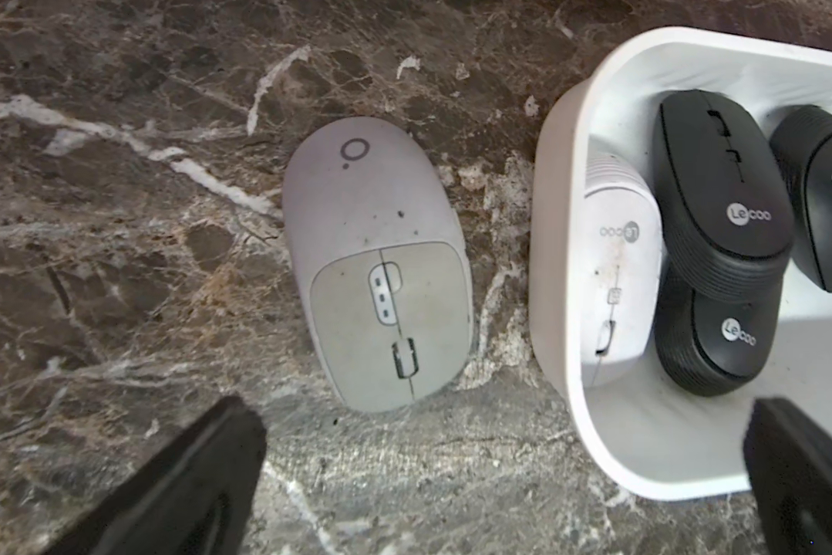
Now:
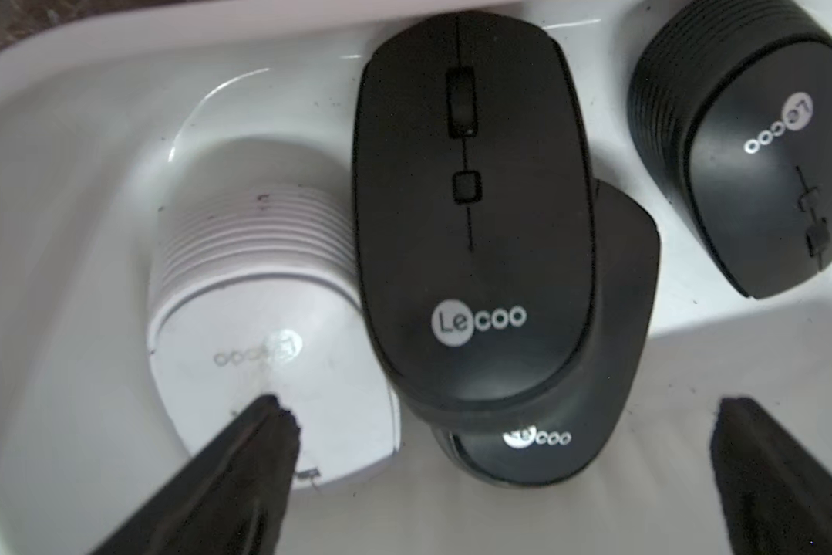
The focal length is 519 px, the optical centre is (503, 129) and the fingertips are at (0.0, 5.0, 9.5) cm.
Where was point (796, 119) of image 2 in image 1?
out of view
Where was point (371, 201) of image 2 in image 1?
[683, 158]
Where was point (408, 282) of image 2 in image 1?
[711, 193]
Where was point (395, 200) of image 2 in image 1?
[700, 157]
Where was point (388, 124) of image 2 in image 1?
[686, 126]
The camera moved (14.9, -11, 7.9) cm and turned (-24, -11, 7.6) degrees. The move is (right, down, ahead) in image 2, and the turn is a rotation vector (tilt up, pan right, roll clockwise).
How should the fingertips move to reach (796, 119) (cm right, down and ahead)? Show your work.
In image 1: out of view, so can't triangulate
Depth ≈ 13.3 cm
Right of the camera = (x - centre x) * depth / focal length = (796 - 503) * 13.3 / 519 = 7.5 cm
Down from the camera = (y - centre y) * depth / focal length = (119 - 129) * 13.3 / 519 = -0.3 cm
Offset = (right, down, depth) - fingertips = (7.5, -0.3, 13.3) - (0.0, 5.0, 9.5) = (7.5, -5.3, 3.8) cm
Between the fingers? no
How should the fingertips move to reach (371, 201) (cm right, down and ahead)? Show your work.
In image 1: (683, 158)
Lens distortion: small
Without the rotation = (683, 158) rotated by (24, 11, -7.6) degrees = (813, -114)
Parallax in x = 813 - 371 = 442 px
Pixels from centre = 813 - 503 = 310 px
Depth = (focal length * move right - pixels from centre * move ahead) / parallax = (519 * 14.9 - 310 * 7.9) / 442 = (7733.1 - 2449) / 442 = 5284.1 / 442 = 12.0 cm
Right of the camera ≈ -3.0 cm
Down from the camera ≈ 1.5 cm
Offset = (right, down, depth) - fingertips = (-3.0, 1.5, 12.0) - (0.0, 5.0, 9.5) = (-3.0, -3.5, 2.5) cm
Between the fingers? no
